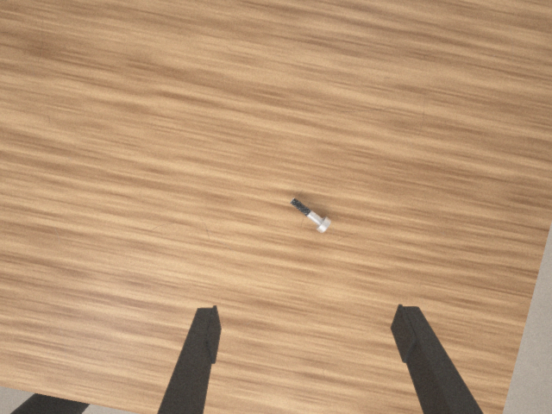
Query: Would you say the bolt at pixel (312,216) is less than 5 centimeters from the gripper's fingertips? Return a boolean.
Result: False
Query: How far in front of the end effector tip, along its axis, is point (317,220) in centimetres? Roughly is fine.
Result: The fingertips would come level with point (317,220) after a forward move of 9 centimeters.
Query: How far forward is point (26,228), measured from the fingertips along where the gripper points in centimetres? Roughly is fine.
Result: Point (26,228) lies ahead of the gripper tips, along the gripper axis, by 9 centimeters.
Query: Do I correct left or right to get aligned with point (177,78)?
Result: For alignment with point (177,78), the direction of travel is left.
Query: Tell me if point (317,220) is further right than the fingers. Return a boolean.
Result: True
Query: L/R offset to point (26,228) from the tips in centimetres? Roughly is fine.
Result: The horizontal offset in the image from the tool tip to point (26,228) is 19 centimeters left.
